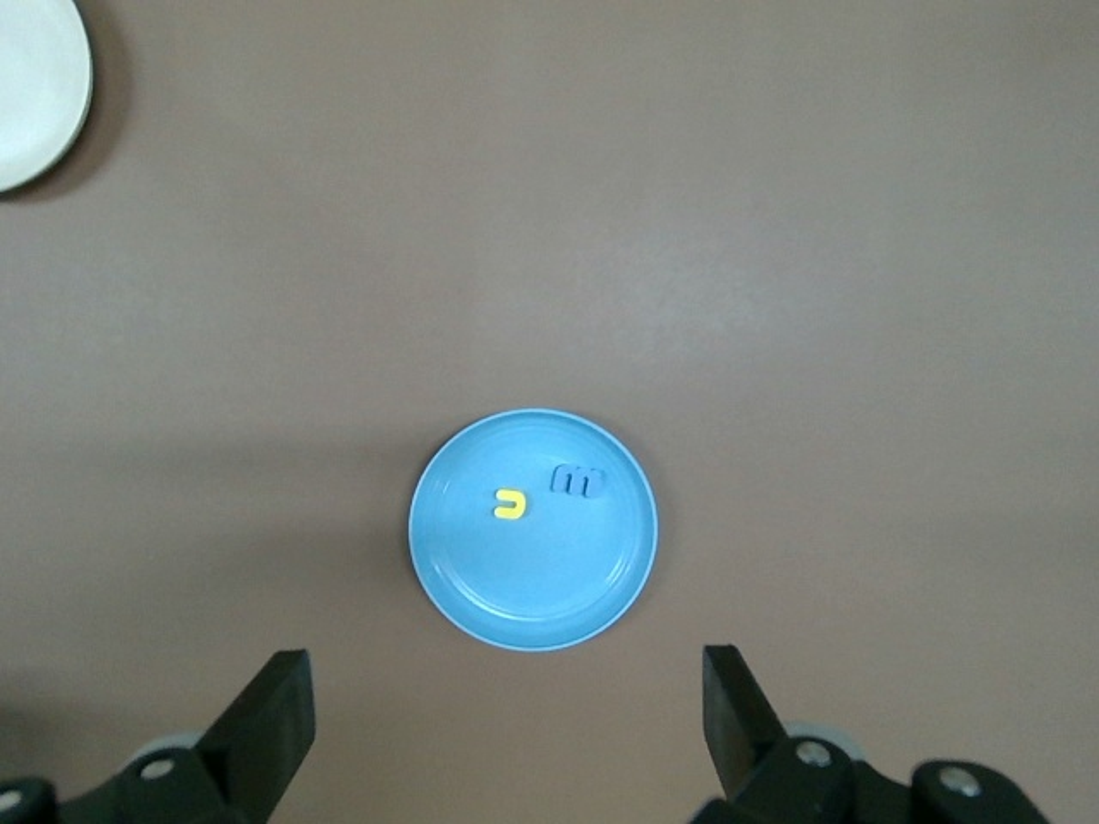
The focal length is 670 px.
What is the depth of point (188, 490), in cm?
54.8
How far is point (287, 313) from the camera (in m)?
0.54
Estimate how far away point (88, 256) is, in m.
0.53
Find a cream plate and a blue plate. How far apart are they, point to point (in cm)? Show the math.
Cream plate: pixel (35, 86), depth ~ 51.6 cm
Blue plate: pixel (516, 601), depth ~ 55.2 cm
Offset across the image ~ 55.6 cm
Depth offset = 55.2 - 51.6 = 3.6 cm
Straight-line distance = sqrt(offset across the image**2 + depth offset**2) = sqrt(55.6**2 + 3.6**2) = 55.7 cm
